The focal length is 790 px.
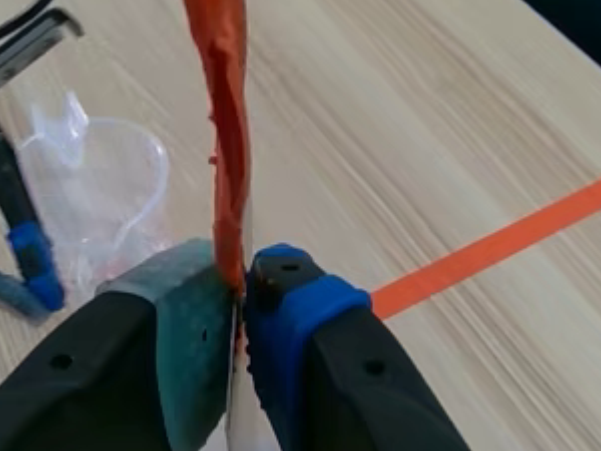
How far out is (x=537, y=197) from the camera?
1.728 feet

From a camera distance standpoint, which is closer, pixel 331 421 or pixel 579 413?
pixel 331 421

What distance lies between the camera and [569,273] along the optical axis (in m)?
0.489

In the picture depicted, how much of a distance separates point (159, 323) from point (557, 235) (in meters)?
0.447

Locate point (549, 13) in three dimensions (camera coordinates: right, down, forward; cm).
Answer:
(24.7, -21.0, 77.6)

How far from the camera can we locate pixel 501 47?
0.620m

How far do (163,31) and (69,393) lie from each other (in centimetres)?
59.0

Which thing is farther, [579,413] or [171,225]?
[171,225]

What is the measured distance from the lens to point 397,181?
0.538 meters

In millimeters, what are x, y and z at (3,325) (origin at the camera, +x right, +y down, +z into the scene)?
(-180, 61, 476)

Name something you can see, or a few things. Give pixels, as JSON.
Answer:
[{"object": "orange-red strip", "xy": [213, 3]}]

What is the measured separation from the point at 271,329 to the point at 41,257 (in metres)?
0.194

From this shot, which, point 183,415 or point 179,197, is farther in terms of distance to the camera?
point 179,197

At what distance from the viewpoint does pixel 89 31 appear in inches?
25.23

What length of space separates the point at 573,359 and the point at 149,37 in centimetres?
40.5

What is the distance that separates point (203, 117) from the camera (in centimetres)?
58.0

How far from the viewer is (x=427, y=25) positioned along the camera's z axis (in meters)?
0.637

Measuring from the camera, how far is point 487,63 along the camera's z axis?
0.609 m
